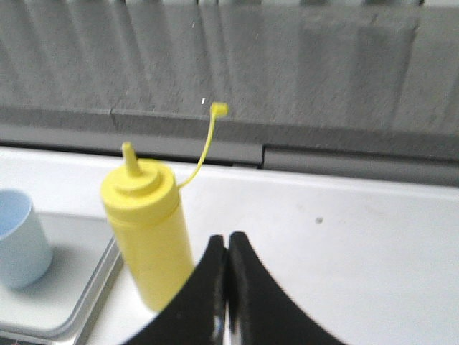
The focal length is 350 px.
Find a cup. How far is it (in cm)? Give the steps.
Location: (26, 253)
Endpoints: (26, 195), (26, 285)
Apparent size = 285 - 195 = 90 px
Real size ~ 9.0 cm
Depth = focal length * real size / apparent size = 350 * 9.0 / 90 = 35.0 cm
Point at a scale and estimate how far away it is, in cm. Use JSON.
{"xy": [53, 310], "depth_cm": 33.7}
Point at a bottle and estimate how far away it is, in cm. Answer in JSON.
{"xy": [140, 190], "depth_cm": 26.6}
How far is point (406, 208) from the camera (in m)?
0.471
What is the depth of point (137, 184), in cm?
26.7
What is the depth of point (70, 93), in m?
0.566
